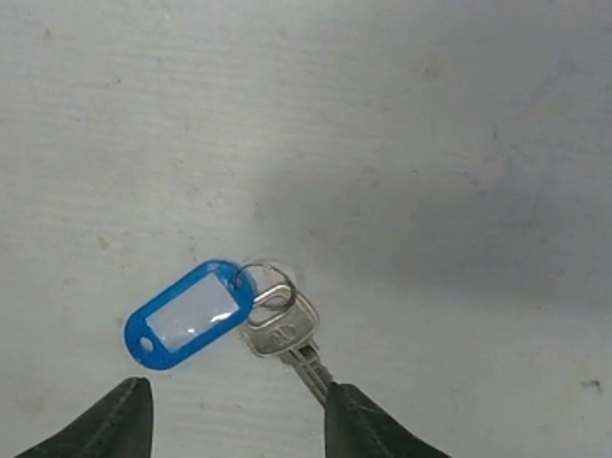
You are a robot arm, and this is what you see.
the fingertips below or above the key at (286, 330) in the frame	Below.
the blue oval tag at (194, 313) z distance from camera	219 mm.
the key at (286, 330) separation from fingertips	69 mm.
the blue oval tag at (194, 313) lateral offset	15 mm left.
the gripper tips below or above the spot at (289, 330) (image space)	Below.
